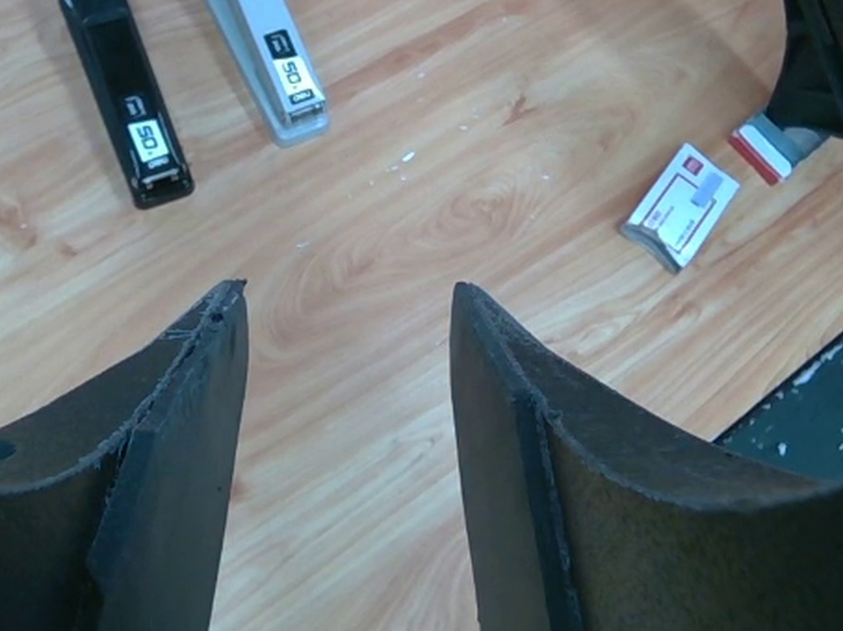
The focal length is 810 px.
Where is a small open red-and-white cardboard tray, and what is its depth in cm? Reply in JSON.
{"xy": [762, 143], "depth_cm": 47.0}
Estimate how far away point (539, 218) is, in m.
0.44
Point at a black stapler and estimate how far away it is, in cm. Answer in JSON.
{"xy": [119, 65], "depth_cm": 39.6}
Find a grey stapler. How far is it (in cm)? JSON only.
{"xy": [260, 10], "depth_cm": 41.9}
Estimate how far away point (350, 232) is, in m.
0.43
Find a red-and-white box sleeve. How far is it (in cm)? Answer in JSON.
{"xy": [682, 206], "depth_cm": 44.4}
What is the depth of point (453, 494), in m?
0.38
